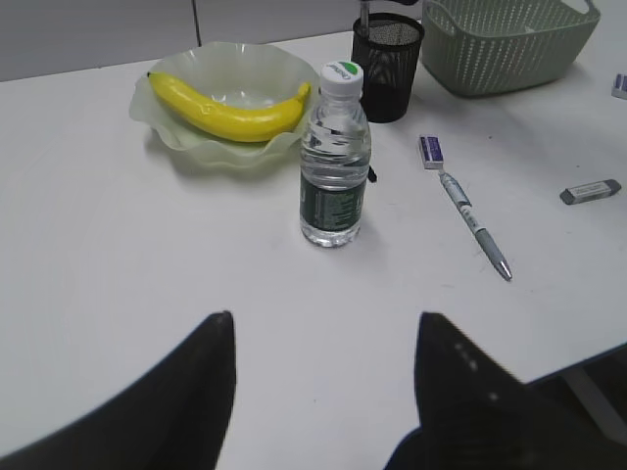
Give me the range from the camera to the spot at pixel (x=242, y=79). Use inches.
24.1
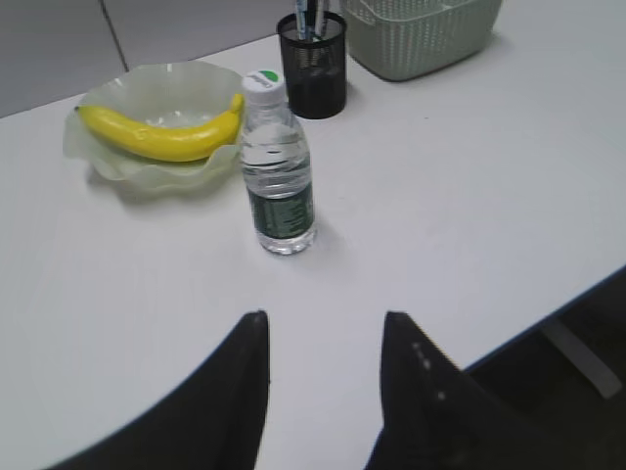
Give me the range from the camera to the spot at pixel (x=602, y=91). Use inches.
24.1
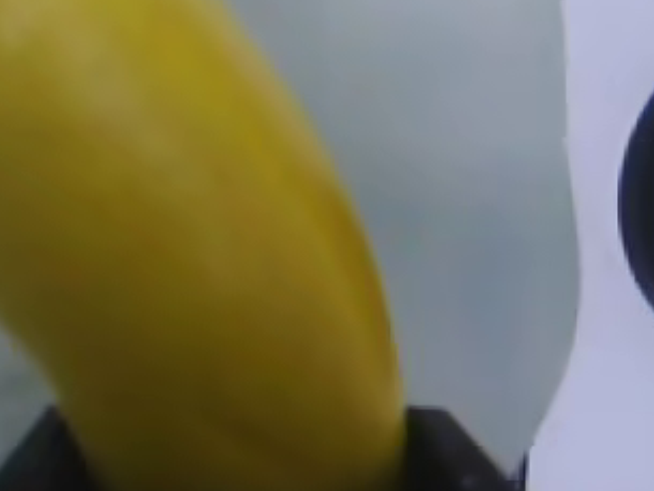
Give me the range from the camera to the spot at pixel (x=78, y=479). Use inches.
3.9
